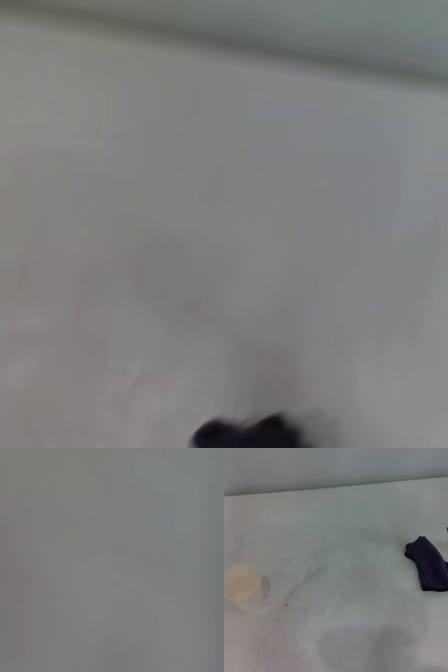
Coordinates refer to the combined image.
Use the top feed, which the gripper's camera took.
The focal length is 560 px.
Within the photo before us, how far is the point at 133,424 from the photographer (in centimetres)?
31.4

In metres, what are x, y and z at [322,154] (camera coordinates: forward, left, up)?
(0.400, -0.070, 0.050)

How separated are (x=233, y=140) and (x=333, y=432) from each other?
0.21 metres

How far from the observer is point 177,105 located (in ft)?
1.40

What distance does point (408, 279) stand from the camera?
351 mm

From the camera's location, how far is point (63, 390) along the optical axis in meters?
0.33

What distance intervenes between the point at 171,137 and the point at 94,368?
17.1 centimetres

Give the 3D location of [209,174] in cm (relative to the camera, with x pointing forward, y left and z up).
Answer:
(39.5, 1.0, 3.4)

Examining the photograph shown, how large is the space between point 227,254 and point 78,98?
17.6 centimetres

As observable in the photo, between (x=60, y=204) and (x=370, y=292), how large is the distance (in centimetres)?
21.3

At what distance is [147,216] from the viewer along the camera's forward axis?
381mm

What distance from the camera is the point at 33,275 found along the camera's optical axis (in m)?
0.37

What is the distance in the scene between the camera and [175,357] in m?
0.33

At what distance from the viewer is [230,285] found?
34.8 cm
